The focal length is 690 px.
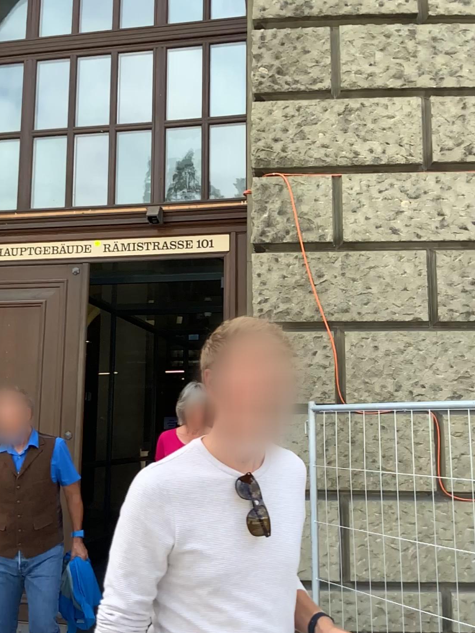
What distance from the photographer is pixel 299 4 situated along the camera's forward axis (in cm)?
459

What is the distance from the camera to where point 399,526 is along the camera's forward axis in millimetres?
3955

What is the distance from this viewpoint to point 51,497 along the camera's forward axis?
12.2 ft

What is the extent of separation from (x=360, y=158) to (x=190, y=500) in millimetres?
3316

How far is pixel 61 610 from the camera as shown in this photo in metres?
3.73

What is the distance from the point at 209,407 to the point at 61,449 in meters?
2.46

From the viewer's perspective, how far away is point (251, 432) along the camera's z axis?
158 centimetres

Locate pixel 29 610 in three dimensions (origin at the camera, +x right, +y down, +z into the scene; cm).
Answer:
(-111, 156, 364)

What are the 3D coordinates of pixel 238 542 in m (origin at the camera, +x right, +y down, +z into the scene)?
(0.00, 0.51, 1.53)

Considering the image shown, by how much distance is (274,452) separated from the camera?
169cm

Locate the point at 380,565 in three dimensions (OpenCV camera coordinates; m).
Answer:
(0.83, 1.44, 3.95)

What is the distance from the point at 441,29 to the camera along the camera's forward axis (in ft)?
14.7

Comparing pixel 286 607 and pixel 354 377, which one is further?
pixel 354 377

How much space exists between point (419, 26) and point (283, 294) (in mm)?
1992

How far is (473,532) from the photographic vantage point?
3.94 m

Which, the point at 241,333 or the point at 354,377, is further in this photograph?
the point at 354,377

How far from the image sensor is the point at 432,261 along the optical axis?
424 centimetres

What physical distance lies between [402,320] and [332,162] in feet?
3.63

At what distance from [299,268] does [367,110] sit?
1135 millimetres

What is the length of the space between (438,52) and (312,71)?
83cm
